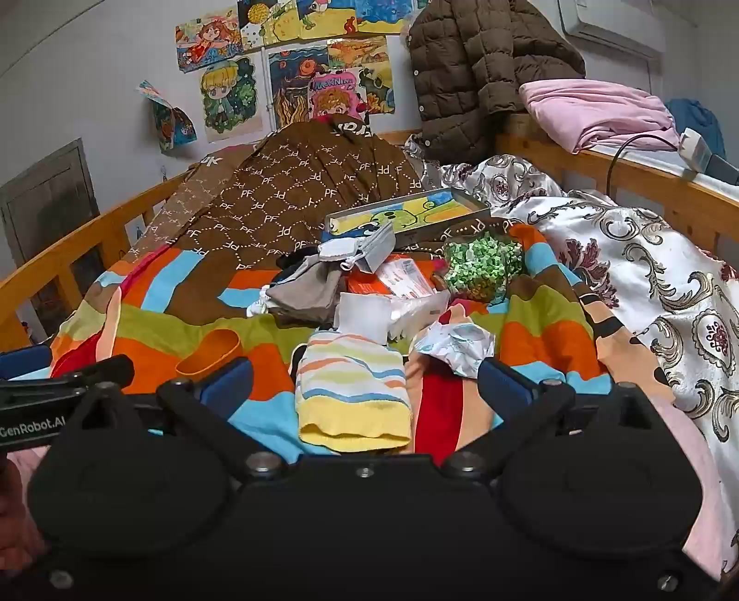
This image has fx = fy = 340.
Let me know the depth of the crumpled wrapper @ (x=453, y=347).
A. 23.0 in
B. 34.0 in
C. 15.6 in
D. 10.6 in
C. 15.6 in
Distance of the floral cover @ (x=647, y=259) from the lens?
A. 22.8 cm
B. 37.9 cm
B. 37.9 cm
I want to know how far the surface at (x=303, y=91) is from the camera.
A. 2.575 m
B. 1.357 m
B. 1.357 m
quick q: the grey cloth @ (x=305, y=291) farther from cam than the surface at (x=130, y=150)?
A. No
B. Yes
A. No
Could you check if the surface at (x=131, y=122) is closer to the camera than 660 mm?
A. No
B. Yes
A. No
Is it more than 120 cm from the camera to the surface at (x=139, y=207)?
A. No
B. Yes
A. No
